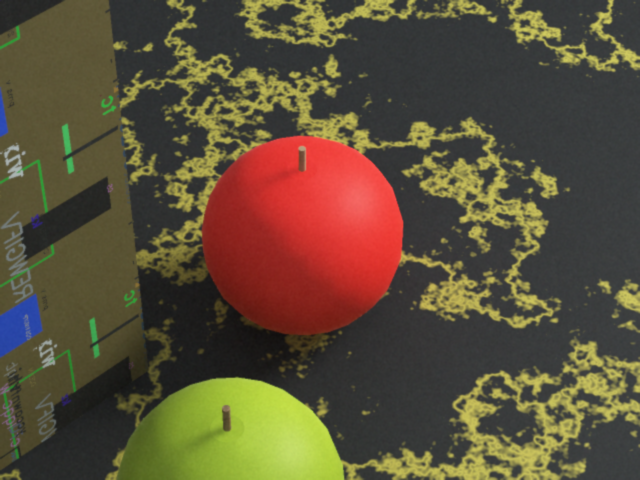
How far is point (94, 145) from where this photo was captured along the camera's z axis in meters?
0.549

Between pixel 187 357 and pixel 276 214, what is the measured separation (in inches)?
2.85

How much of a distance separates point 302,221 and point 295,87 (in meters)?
0.151

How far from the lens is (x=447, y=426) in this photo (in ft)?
2.055

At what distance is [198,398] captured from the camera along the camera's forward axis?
0.553m

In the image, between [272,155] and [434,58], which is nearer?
[272,155]

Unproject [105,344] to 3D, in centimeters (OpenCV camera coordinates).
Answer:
(-7.5, 3.6, 61.4)

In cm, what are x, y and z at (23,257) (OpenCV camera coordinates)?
(-9.3, 0.5, 55.5)

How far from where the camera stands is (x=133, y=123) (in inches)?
28.83

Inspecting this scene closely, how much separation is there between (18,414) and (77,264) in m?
0.061

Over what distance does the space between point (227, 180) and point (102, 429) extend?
0.099 m

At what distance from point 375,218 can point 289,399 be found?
0.087 m

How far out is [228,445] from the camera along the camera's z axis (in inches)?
21.16

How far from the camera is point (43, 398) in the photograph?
1.987 feet

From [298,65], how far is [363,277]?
0.546ft

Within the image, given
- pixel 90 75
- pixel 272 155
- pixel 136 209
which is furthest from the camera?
pixel 136 209

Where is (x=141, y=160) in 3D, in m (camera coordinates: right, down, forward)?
(-0.072, -0.032, 0.717)

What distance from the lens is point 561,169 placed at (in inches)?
28.14

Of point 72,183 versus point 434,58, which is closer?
point 72,183

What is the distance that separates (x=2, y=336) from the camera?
570mm

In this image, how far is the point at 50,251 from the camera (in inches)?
22.16

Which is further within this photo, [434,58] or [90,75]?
[434,58]

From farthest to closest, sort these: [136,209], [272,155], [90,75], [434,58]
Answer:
[434,58]
[136,209]
[272,155]
[90,75]
